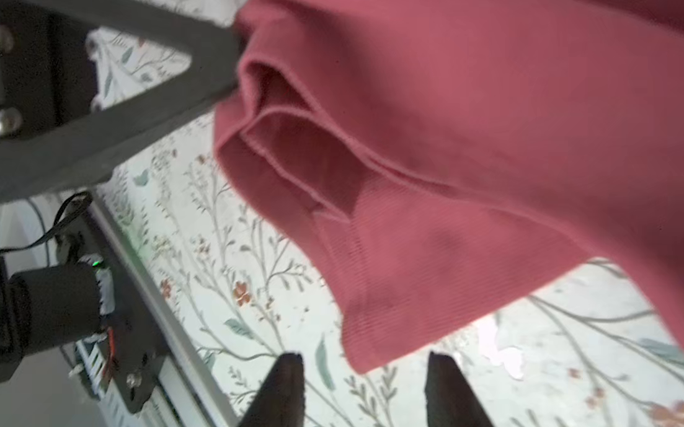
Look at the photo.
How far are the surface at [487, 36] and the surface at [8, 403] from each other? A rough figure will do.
Approx. 29in.
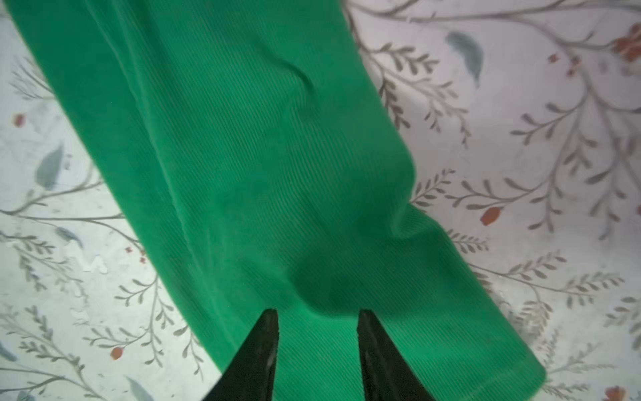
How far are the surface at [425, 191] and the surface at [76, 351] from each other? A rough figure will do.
Approx. 10in.
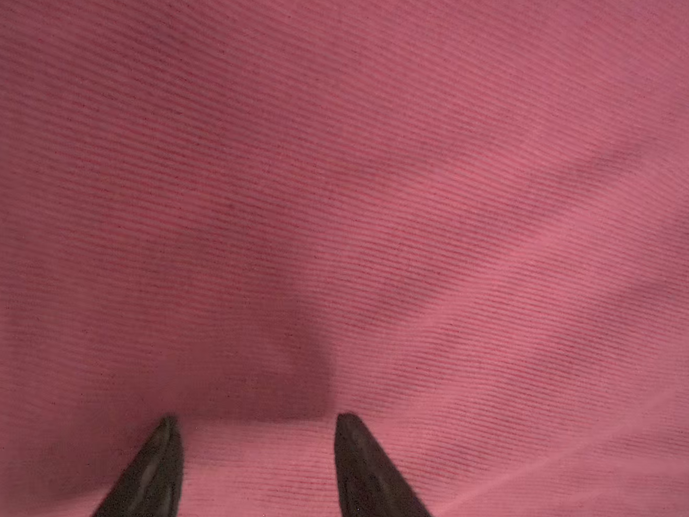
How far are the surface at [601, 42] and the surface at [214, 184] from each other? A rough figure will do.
Approx. 4in.
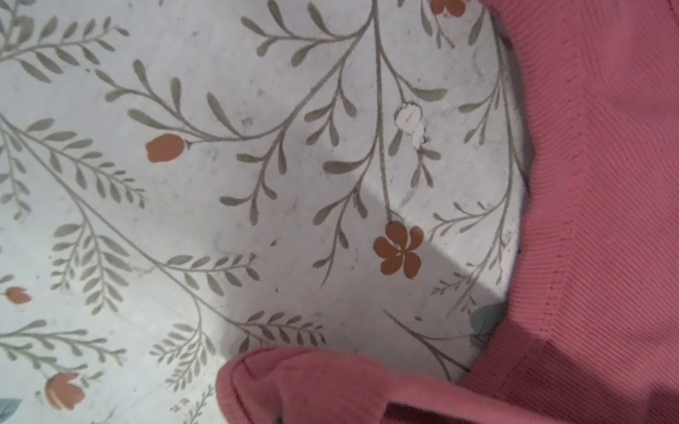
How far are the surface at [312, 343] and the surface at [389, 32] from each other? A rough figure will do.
Approx. 4in.
